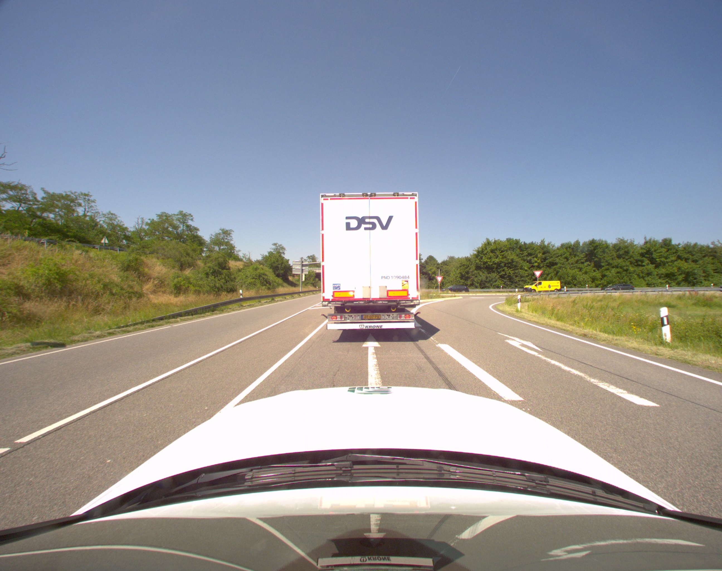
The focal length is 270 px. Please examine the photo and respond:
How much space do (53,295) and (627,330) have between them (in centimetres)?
2423

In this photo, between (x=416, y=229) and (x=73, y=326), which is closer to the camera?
(x=416, y=229)

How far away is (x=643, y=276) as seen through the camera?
4987 cm

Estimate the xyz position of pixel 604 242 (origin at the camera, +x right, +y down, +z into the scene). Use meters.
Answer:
(46.42, -7.95, 52.70)

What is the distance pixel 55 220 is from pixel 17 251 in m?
20.4

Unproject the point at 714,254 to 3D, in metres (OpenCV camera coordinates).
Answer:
(67.64, -5.69, 52.39)

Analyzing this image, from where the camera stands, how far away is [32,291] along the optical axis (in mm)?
12268

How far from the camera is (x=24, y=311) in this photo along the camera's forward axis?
10.7 metres

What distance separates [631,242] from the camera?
56.8 m

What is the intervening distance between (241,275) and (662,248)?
78335 millimetres

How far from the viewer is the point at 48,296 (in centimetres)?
1258

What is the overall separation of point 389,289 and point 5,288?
47.3 feet

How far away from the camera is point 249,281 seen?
111ft

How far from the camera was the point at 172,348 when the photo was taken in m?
6.90

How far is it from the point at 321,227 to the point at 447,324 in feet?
20.7

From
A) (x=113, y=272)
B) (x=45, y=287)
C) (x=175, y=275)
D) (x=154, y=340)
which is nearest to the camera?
(x=154, y=340)

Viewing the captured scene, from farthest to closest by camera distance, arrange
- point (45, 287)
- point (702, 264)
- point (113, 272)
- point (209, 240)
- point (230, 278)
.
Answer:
point (209, 240) → point (702, 264) → point (230, 278) → point (113, 272) → point (45, 287)

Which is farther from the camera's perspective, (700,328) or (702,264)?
(702,264)

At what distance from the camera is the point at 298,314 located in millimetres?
14483

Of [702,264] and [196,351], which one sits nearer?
[196,351]

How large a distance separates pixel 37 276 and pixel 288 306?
1253cm

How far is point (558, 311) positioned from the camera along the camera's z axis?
47.1 feet

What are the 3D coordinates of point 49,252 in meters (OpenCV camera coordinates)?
(-19.86, -1.97, 16.95)
